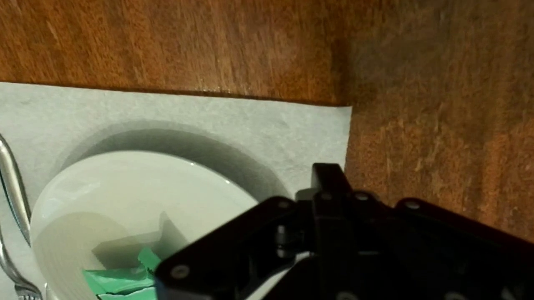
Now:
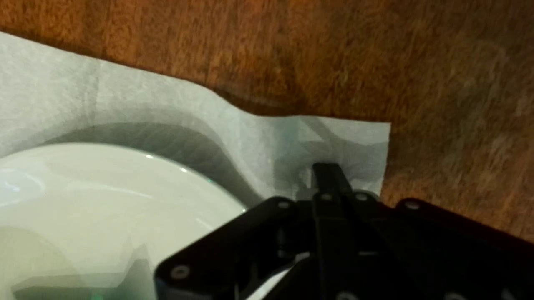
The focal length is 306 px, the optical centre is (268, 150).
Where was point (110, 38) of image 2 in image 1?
out of view
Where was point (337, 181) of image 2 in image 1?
on the gripper
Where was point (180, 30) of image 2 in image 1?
out of view
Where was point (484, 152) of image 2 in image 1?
out of view
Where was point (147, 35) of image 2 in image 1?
out of view
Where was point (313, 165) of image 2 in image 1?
moved
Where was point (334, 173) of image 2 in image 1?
on the gripper
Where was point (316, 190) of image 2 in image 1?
on the gripper
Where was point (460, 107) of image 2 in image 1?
out of view
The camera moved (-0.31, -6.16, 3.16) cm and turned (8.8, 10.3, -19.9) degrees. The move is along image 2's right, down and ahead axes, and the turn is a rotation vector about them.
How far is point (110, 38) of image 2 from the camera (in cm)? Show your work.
Same point in image 1: out of view, so can't triangulate
Estimated depth: about 15.9 cm
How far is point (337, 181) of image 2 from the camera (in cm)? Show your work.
Same point in image 1: it moves with the camera, so can't triangulate
Estimated depth: about 14.5 cm
